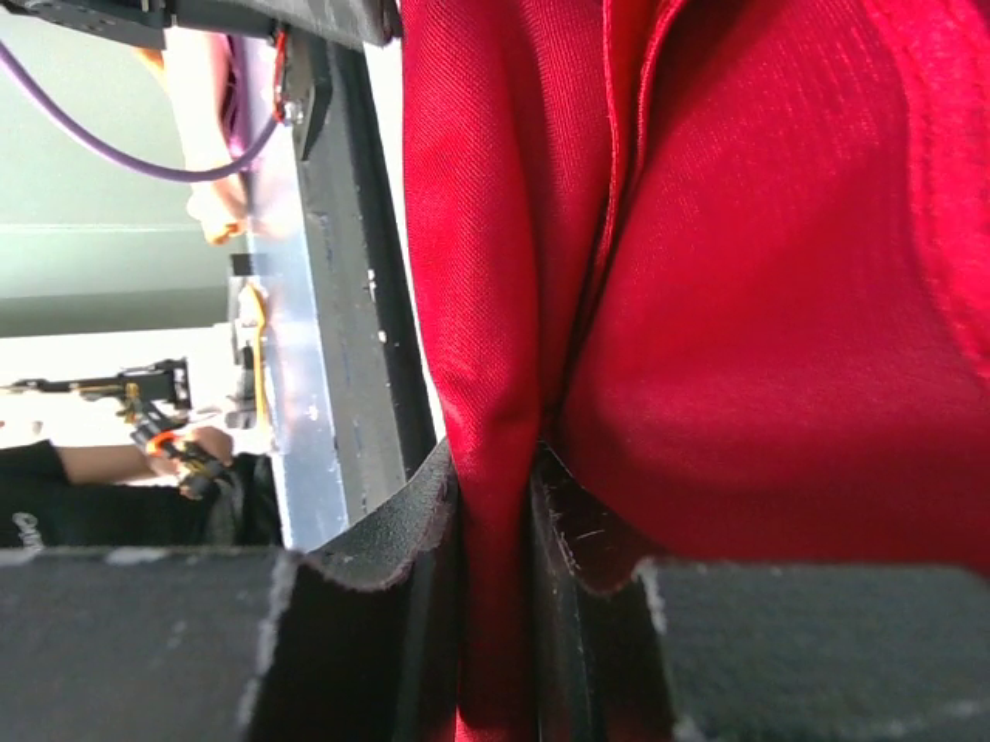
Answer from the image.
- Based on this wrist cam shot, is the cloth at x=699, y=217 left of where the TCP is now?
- nope
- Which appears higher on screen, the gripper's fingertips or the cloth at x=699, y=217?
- the cloth at x=699, y=217
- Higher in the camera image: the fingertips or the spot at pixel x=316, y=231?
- the spot at pixel x=316, y=231
